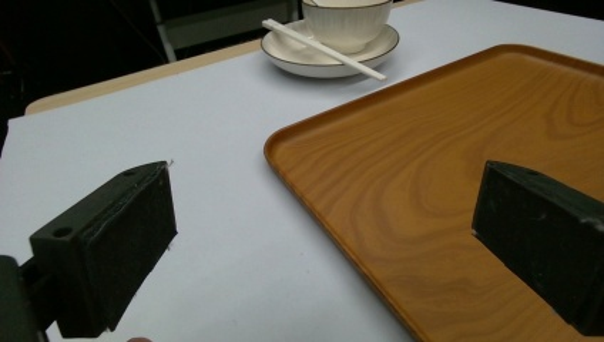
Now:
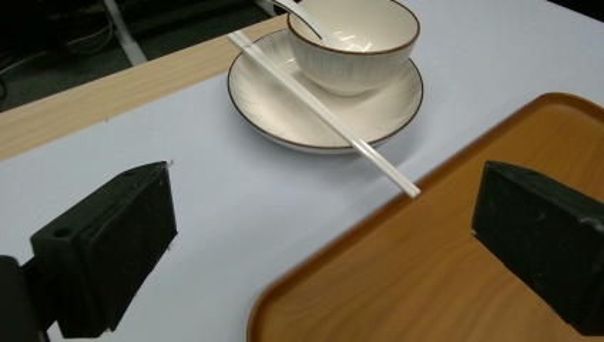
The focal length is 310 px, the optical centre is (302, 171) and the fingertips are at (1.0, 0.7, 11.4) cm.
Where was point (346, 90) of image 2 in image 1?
[347, 45]
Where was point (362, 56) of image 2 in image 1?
[348, 10]
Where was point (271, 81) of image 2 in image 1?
[292, 50]
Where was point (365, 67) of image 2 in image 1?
[352, 20]
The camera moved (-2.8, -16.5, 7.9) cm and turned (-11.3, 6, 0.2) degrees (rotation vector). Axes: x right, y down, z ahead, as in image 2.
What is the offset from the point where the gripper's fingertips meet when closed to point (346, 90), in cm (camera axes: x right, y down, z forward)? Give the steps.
Match in image 1: (347, 45)
Lens distortion: small
With the camera's turn undone = (347, 45) rotated by (11.3, -6, -0.2) degrees = (317, -32)
Disparity in y = -32 - 90 = -122 px
Pixels from centre = -32 - 171 = -203 px
Depth = (focal length * move down - pixels from centre * move ahead) / disparity = (310 * (-16.5) - (-203) * 7.9) / (-122) = (-5115 - (-1603.7)) / (-122) = -3511.3 / (-122) = 28.8 cm
Right of the camera = (x - centre x) * depth / focal length = (346 - 302) * 28.8 / 310 = 4.1 cm
Down from the camera = (y - centre y) * depth / focal length = (90 - 171) * 28.8 / 310 = -7.5 cm
From the fingertips = (right, down, depth) - fingertips = (4.1, -7.5, 28.8) - (1.0, 0.7, 11.4) = (3.1, -8.2, 17.4) cm
Between the fingers? no
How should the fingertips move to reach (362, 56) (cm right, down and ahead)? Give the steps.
Match in image 1: (348, 10)
Lens distortion: small
With the camera's turn undone = (348, 10) rotated by (11.3, -6, -0.2) degrees = (318, -75)
Disparity in y = -75 - 56 = -131 px
Pixels from centre = -75 - 171 = -246 px
Depth = (focal length * move down - pixels from centre * move ahead) / disparity = (310 * (-16.5) - (-246) * 7.9) / (-131) = (-5115 - (-1943.4)) / (-131) = -3171.6 / (-131) = 24.2 cm
Right of the camera = (x - centre x) * depth / focal length = (362 - 302) * 24.2 / 310 = 4.7 cm
Down from the camera = (y - centre y) * depth / focal length = (56 - 171) * 24.2 / 310 = -9.0 cm
From the fingertips = (right, down, depth) - fingertips = (4.7, -9.0, 24.2) - (1.0, 0.7, 11.4) = (3.7, -9.7, 12.8) cm
Between the fingers? no
